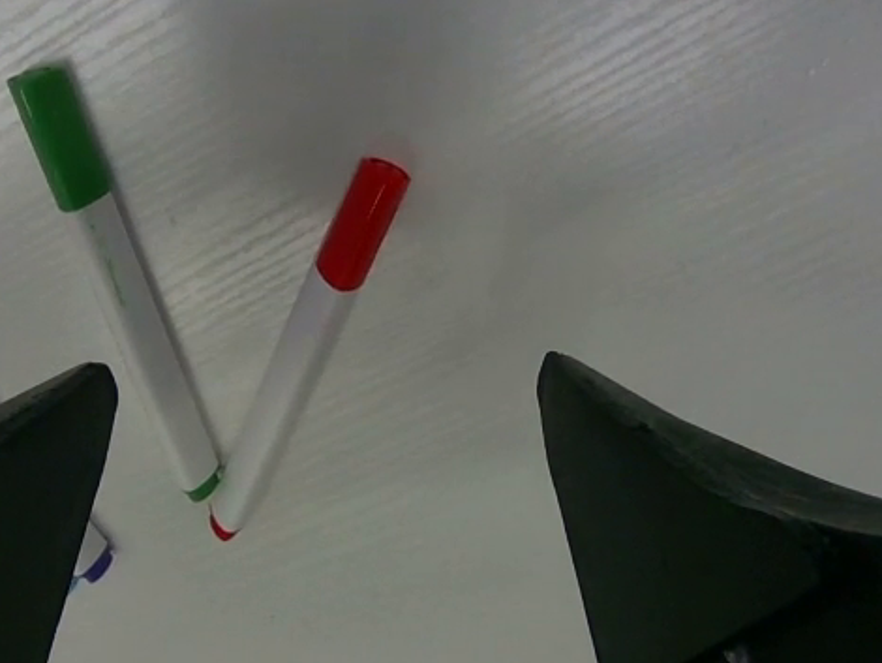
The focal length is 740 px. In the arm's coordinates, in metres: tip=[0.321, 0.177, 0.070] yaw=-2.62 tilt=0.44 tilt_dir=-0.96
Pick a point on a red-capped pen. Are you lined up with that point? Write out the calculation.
Red-capped pen: at (306, 331)
Where the gripper would land: (336, 294)
Offset right in the picture ≈ -0.009 m
Offset up in the picture ≈ -0.011 m
Picture right, in the arm's axes = (cos(yaw), sin(yaw)) = (cos(-2.62), sin(-2.62)) = (-0.867, -0.498)
Picture up, in the arm's axes = (-sin(yaw), cos(yaw)) = (0.498, -0.867)
Move = offset right · picture right + offset up · picture up = -0.009 · (-0.867, -0.498) + (-0.011) · (0.498, -0.867) = (0.002, 0.014) m
Target = tip + move = (0.321, 0.177) + (0.002, 0.014) = (0.323, 0.191) m
Distance to move = √(0.002² + 0.014²) = 0.014 m
Lined up (within 0.02 m)? 0.014 < 0.02, so yes
